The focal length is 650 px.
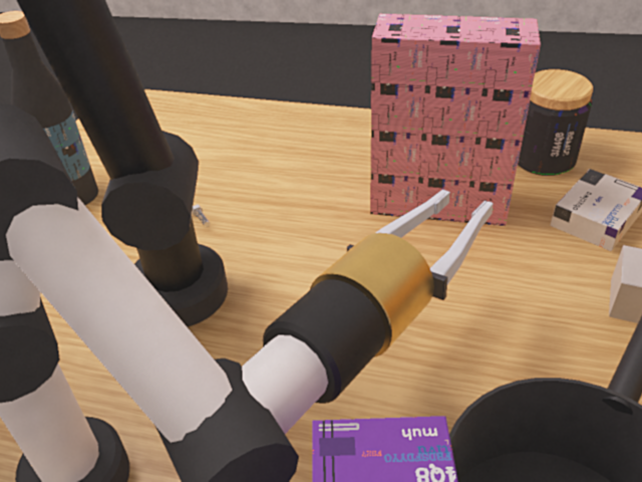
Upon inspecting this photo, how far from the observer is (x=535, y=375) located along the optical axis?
584mm

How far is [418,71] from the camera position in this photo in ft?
2.083

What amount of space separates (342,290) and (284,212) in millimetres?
356

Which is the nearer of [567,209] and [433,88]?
[433,88]

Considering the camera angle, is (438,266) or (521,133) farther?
(521,133)

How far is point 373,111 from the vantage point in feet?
2.210

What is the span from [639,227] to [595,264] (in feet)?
0.290

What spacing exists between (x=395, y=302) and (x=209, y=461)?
169 millimetres

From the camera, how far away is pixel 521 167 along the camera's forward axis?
0.813 metres

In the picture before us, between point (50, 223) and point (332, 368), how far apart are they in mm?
182

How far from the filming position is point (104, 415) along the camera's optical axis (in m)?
0.570

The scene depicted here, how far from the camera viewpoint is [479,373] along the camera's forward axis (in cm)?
58.8

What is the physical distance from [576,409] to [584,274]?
0.233 m

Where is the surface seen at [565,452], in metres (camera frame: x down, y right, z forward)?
(0.167, 0.193, 0.513)

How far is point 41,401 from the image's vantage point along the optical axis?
423mm

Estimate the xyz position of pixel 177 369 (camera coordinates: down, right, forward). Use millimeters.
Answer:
(68, -77, 345)

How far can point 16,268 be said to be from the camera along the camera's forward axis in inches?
14.13

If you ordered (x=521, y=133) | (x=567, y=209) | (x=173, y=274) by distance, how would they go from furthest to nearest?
(x=567, y=209)
(x=521, y=133)
(x=173, y=274)

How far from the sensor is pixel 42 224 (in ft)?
1.090

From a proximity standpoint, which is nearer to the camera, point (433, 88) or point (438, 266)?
point (438, 266)

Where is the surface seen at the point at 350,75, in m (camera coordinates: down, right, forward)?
(-0.738, 0.132, 2.894)

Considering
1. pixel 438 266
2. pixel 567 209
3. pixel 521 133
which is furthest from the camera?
pixel 567 209

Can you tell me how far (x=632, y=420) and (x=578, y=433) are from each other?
0.161 feet
